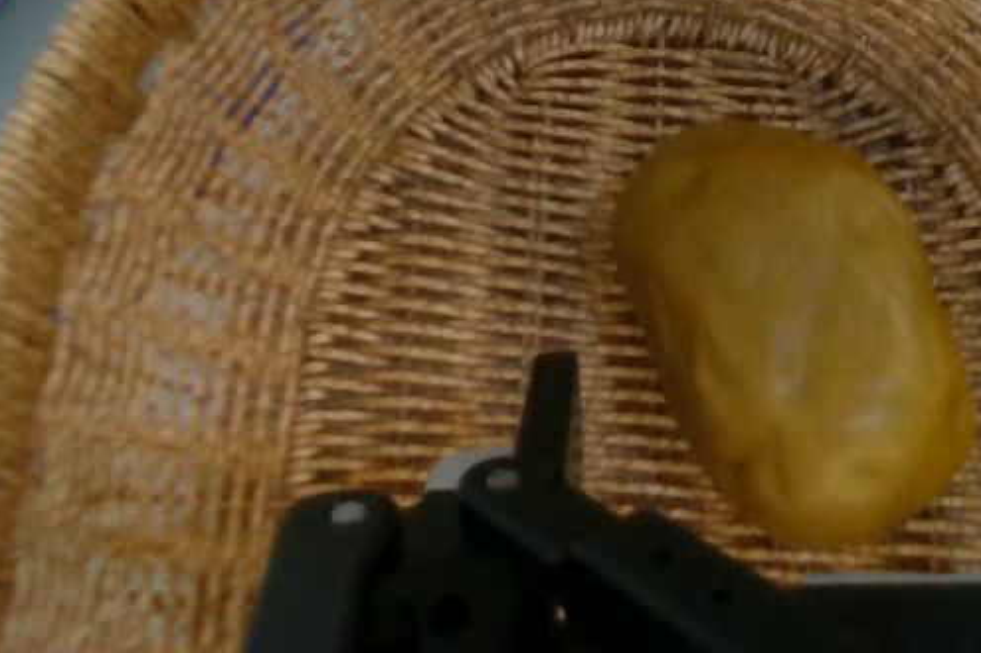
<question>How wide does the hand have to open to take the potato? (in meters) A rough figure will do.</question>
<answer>0.06</answer>
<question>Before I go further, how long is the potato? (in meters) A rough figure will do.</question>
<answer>0.09</answer>
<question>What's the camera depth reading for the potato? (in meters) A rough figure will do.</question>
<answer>0.23</answer>
